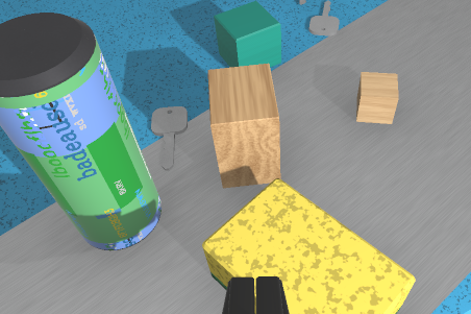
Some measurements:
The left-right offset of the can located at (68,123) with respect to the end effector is 3.1 inches left.
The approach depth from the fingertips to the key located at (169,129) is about 6.6 inches.
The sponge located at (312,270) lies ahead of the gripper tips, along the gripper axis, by 1.4 inches.
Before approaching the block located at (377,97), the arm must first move 3.4 inches right and 2.0 inches up.
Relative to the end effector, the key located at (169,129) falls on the left.
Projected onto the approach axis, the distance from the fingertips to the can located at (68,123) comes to 1.2 inches.
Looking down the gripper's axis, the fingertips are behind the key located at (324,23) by 10.6 inches.
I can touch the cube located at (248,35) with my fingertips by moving 0.1 inches left, 3.5 inches up and 7.8 inches forward.
